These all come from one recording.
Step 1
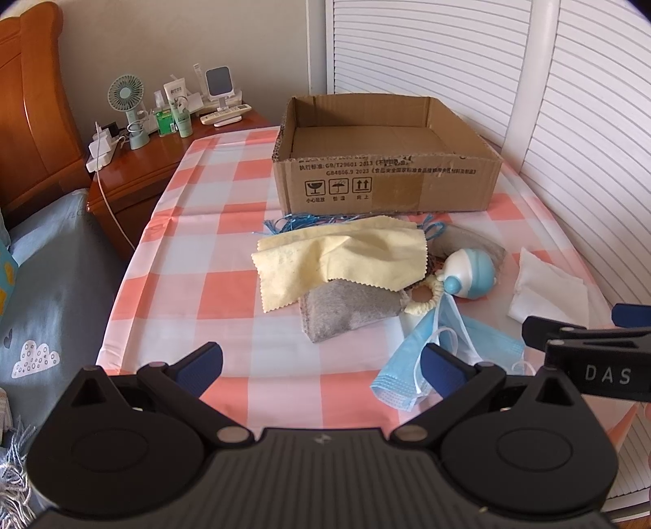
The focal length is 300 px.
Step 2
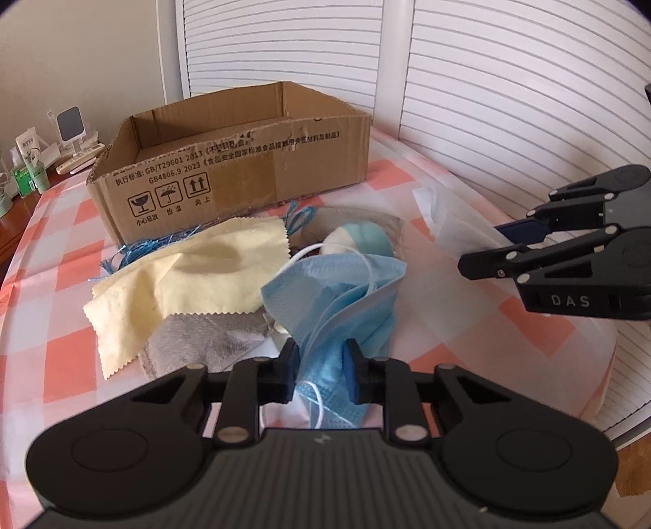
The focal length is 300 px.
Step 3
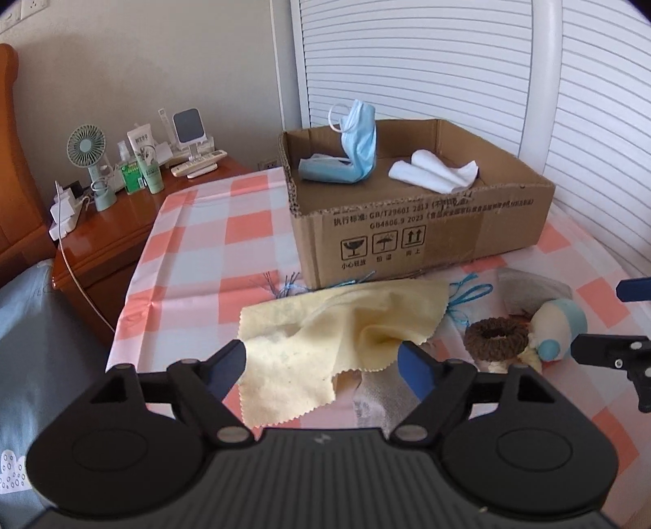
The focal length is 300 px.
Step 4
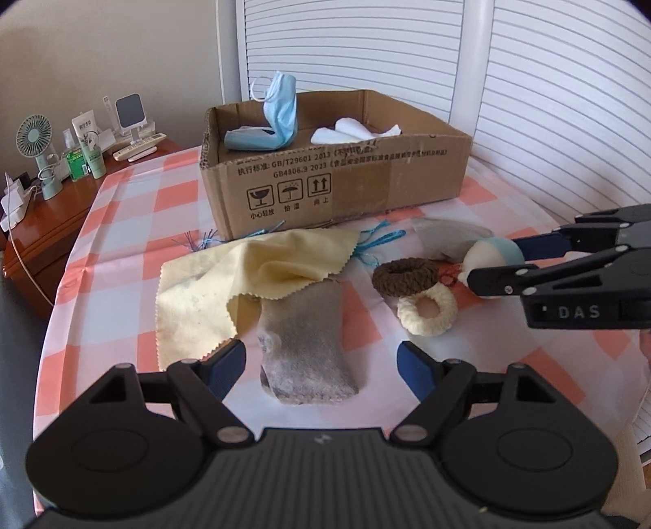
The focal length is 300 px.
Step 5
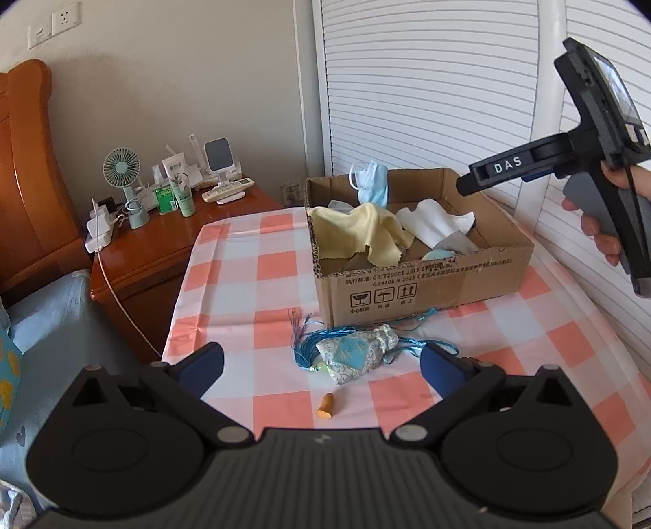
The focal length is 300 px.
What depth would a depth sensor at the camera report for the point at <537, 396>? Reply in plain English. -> Somewhere near 6.6 centimetres.
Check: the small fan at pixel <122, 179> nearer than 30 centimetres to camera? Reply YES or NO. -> NO
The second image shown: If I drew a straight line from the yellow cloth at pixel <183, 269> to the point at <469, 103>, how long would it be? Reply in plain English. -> About 42.1 centimetres, straight-line.
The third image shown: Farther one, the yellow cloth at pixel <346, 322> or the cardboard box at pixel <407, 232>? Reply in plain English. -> The cardboard box sits farther back.
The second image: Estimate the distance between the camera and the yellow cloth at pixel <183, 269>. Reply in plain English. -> Its depth is about 16.6 centimetres.
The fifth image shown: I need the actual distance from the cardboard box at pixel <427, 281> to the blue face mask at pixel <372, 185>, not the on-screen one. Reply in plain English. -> I'd say 16.5 centimetres.
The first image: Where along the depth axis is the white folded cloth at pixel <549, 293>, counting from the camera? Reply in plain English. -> The camera is 23.8 centimetres from the white folded cloth at pixel <549, 293>.
